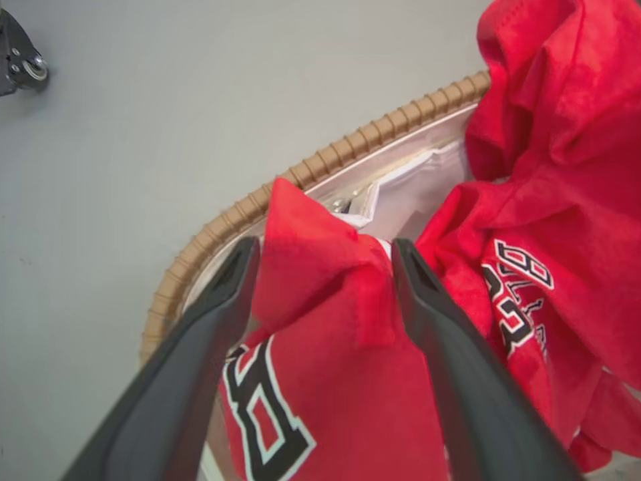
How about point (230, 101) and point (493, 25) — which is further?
point (230, 101)

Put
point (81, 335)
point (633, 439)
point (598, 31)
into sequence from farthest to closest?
point (81, 335) > point (633, 439) > point (598, 31)

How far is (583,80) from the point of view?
116 millimetres

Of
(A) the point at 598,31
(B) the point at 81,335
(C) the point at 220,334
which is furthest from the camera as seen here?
(B) the point at 81,335

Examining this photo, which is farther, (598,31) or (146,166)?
(146,166)

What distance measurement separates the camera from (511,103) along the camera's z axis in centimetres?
13.2

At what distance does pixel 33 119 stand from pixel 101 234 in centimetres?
13.6

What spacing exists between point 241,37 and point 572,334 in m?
0.339

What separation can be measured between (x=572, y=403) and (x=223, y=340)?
0.495 feet

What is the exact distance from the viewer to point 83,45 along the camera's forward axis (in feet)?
0.976

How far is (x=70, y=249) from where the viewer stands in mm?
281

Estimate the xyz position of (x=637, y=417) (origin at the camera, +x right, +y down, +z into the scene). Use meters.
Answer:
(0.152, 0.085, 0.150)

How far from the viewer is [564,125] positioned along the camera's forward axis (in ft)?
0.400

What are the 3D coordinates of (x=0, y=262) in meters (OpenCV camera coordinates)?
(-0.291, 0.021, 0.279)

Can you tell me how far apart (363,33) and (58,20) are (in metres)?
0.306

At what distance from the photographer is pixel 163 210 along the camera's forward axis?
284 millimetres

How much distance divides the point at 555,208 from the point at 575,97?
0.042m

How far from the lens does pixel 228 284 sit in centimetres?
8.6

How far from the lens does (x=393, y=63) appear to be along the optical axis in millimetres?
297

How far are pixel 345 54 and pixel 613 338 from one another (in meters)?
0.290

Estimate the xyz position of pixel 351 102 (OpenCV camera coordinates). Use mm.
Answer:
(29, -127, 293)

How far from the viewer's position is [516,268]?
0.131 meters

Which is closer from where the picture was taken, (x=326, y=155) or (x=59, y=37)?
(x=326, y=155)
